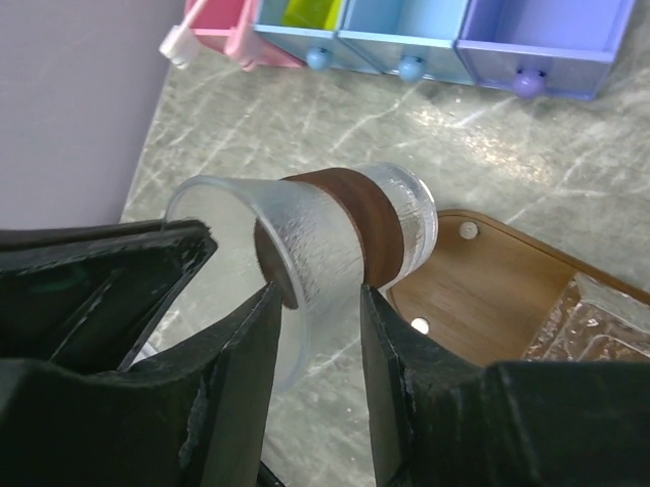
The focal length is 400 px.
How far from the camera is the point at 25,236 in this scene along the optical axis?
14.7 centimetres

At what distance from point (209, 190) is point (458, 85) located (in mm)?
217

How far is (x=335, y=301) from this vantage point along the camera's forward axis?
14.5 cm

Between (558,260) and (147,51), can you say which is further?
(147,51)

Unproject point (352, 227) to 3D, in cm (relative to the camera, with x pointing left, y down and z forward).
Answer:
(-1.1, -0.6, 15.6)

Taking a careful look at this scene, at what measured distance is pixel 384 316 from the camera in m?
0.11

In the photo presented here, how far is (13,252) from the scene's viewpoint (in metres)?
0.14

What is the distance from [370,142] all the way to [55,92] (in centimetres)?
32.5

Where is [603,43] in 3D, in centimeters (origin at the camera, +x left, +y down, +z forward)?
(-17.0, -12.2, 24.0)

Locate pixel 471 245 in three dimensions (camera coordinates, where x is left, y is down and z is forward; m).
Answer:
(-0.098, 0.001, 0.267)

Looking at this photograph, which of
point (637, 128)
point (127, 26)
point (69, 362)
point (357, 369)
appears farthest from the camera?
point (127, 26)

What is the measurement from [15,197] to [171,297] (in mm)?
386

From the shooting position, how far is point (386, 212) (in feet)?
0.56

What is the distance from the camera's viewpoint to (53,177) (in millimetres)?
450

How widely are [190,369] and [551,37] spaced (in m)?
0.29

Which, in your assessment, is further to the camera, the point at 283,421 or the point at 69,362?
the point at 283,421

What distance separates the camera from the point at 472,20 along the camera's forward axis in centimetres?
21.7

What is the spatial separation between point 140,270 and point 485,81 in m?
0.25

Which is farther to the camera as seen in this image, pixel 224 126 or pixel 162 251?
pixel 224 126

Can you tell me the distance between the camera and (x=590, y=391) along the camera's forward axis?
1.24 inches

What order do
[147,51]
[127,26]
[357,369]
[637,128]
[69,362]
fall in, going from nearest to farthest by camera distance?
[69,362], [637,128], [357,369], [127,26], [147,51]

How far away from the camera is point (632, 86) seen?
239 millimetres

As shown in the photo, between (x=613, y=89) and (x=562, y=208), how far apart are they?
7.8 centimetres
